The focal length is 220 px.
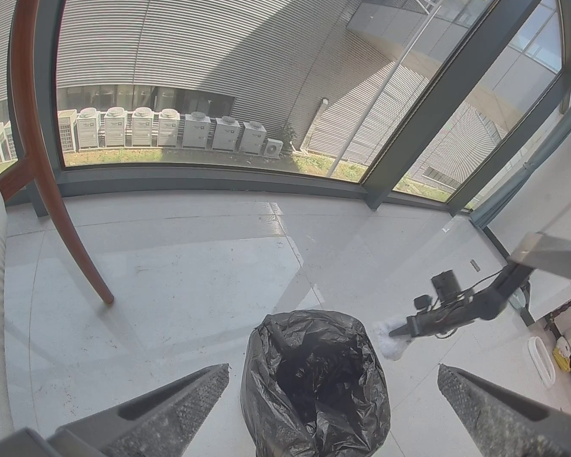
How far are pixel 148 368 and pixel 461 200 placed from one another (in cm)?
262.6

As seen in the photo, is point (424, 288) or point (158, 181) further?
point (424, 288)

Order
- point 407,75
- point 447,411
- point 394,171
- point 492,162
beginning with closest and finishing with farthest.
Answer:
point 447,411, point 407,75, point 394,171, point 492,162

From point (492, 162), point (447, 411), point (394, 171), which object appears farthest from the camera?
point (492, 162)

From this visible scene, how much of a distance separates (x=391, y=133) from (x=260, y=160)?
70.9 cm

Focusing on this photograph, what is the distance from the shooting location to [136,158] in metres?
0.726

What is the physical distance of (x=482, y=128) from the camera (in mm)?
1261

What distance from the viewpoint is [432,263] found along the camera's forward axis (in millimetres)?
1120

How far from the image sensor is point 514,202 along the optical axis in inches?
74.48

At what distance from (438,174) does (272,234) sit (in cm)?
154.2

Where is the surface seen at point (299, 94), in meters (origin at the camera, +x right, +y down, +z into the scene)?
(0.038, -0.505, 0.786)

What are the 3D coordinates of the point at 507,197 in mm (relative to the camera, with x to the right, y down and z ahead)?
(2587, -479, 1836)

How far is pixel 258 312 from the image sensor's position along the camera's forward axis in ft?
1.907

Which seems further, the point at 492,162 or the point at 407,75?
the point at 492,162

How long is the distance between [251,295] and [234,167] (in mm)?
539

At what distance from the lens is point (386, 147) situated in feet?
3.689

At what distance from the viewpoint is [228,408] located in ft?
1.264

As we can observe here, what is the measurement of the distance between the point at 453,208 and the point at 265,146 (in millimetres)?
2096

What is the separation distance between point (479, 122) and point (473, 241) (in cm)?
120.7

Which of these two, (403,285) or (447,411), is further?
(403,285)

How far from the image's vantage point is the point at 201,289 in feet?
1.884

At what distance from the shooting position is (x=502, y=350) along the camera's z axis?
2.637 feet

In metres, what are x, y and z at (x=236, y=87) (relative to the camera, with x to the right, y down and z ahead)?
(-0.176, -0.472, 0.694)
